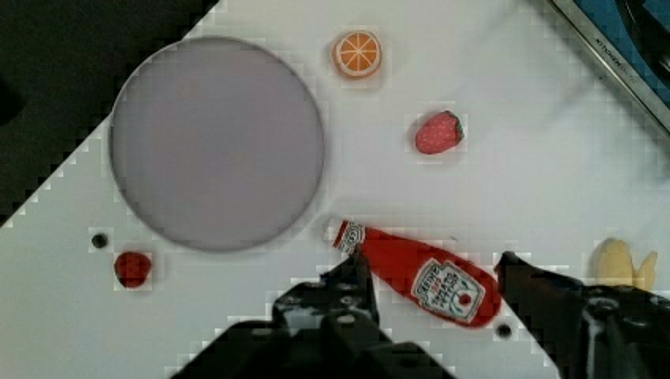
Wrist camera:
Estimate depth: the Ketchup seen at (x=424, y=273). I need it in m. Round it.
0.54 meters.

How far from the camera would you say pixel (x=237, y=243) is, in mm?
562 millimeters.

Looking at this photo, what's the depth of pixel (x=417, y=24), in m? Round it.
0.58 meters.

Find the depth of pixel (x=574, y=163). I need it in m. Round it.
0.58 meters.

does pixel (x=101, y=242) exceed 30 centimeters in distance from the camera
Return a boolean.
True

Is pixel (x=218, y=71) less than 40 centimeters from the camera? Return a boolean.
False

